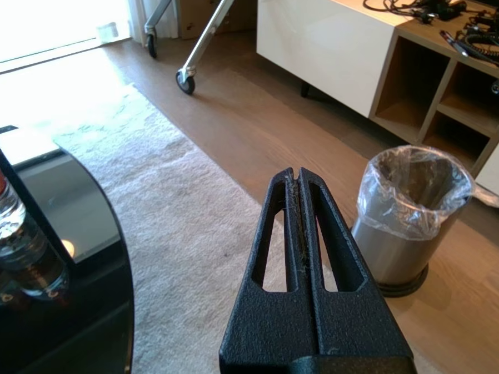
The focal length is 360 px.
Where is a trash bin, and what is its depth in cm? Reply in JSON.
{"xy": [409, 217], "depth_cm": 67.0}
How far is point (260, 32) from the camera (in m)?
1.46
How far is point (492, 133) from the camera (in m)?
0.91
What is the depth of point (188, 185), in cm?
112.3
